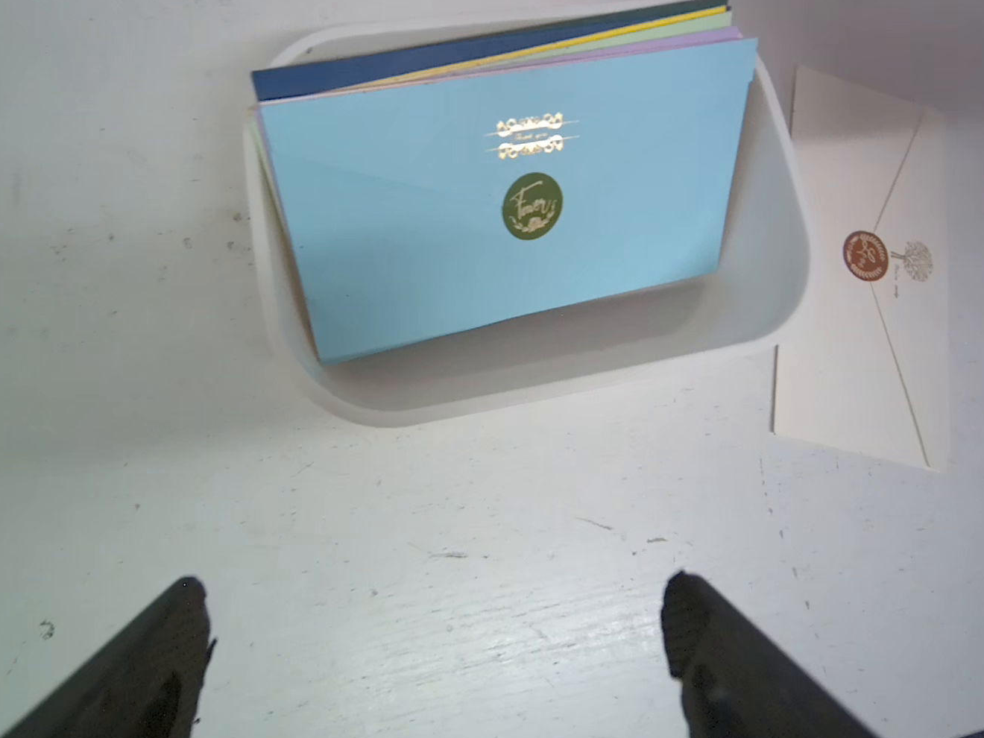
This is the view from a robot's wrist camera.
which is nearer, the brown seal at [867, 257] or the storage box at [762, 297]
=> The storage box.
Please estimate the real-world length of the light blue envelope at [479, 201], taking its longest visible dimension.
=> 0.213 m.
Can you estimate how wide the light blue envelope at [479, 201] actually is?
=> 0.105 m.
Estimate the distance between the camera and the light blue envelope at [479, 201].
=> 0.221 m.
